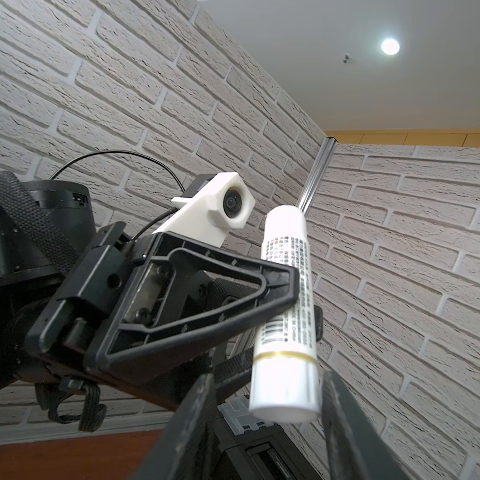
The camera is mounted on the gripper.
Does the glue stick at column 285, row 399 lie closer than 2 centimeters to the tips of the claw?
Yes.
